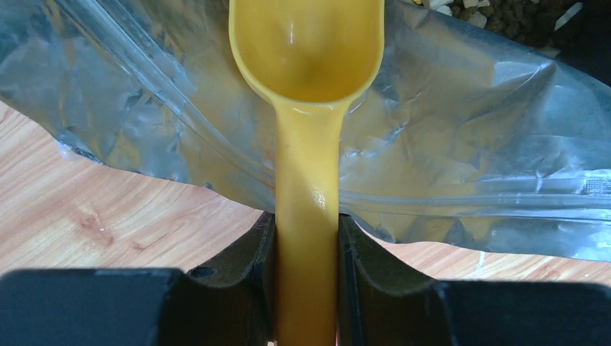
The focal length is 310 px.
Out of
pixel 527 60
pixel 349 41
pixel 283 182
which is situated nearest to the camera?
pixel 283 182

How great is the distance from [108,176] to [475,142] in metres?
0.244

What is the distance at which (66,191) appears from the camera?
0.209 metres

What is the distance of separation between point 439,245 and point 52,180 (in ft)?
0.924

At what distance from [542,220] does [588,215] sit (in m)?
0.032

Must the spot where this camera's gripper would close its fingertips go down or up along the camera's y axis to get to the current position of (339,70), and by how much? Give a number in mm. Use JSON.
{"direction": "up", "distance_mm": 62}

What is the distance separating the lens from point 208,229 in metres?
0.223

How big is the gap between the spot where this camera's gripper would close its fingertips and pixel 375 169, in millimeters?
73

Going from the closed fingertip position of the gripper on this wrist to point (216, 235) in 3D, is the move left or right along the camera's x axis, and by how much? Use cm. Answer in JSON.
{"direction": "left", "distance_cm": 6.7}

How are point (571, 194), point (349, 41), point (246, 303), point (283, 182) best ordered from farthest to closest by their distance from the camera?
point (571, 194) > point (349, 41) > point (283, 182) > point (246, 303)

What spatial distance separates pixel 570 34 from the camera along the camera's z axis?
0.228 m

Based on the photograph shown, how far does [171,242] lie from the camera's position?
8.72 inches

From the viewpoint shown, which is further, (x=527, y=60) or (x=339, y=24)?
(x=527, y=60)

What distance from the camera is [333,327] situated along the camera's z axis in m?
0.111

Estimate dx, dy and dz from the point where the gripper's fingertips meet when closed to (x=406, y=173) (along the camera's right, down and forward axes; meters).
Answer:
(0.064, -0.019, 0.056)

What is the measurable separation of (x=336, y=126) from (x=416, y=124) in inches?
4.01

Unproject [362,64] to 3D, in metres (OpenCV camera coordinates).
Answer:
(0.021, -0.045, 0.126)

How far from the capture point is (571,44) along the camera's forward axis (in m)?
0.229

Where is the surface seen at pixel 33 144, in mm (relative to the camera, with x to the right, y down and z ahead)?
(-183, -21, 203)

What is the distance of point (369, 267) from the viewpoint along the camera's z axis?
0.269ft

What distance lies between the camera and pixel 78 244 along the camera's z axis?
21.5 cm

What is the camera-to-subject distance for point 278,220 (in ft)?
0.370

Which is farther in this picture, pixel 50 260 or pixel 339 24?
pixel 50 260

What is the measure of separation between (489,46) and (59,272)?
8.25 inches

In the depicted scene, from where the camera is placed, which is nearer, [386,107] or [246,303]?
[246,303]

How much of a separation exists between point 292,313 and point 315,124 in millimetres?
66

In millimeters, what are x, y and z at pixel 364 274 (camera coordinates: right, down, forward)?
(13, 24, 76)
